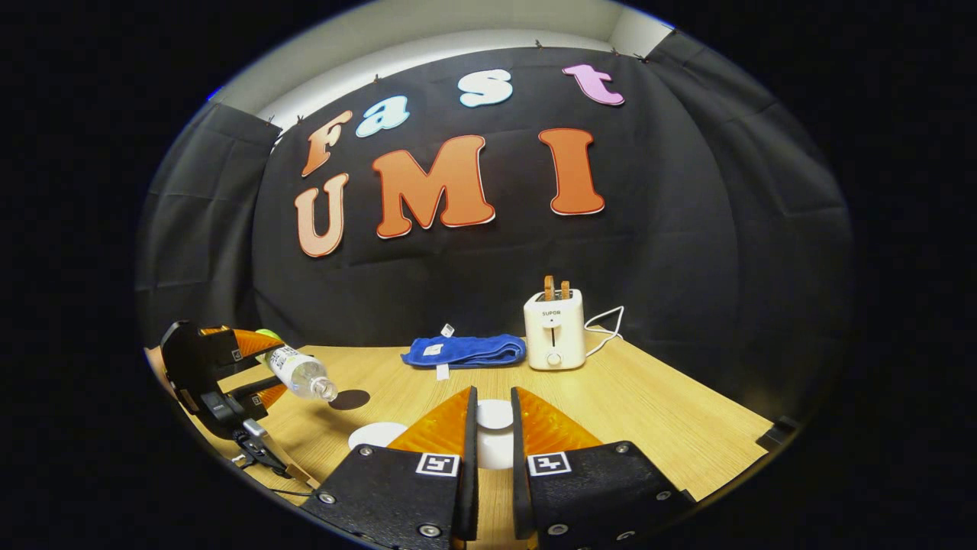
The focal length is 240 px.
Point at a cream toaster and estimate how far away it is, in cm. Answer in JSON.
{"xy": [555, 329], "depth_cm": 42.1}
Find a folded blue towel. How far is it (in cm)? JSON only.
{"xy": [465, 350], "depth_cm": 55.4}
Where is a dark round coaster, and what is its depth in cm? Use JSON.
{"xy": [349, 399], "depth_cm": 36.7}
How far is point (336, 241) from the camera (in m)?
0.675
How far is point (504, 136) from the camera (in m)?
0.577
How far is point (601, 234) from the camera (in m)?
0.569
